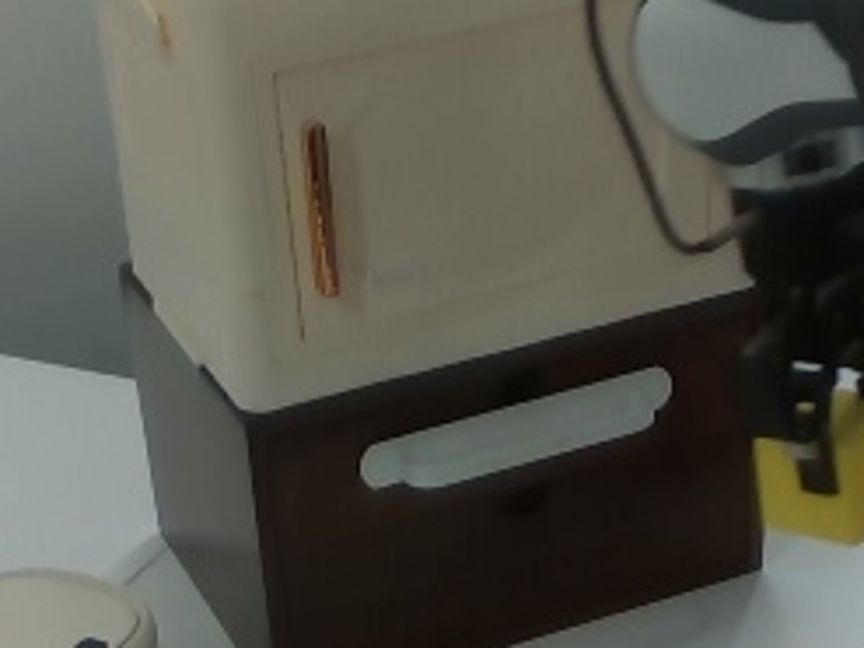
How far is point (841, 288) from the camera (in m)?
1.099
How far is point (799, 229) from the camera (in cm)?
105.5
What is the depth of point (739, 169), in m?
1.048
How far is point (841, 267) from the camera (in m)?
1.063
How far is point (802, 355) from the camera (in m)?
1.103
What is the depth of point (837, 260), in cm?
106.1
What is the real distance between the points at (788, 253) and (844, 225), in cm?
3.0
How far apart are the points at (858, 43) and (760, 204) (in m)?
0.234
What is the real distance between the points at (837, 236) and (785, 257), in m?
0.028
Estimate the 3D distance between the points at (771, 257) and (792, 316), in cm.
3.2
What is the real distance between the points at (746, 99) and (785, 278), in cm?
19.8
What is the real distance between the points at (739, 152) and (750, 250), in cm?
16.5
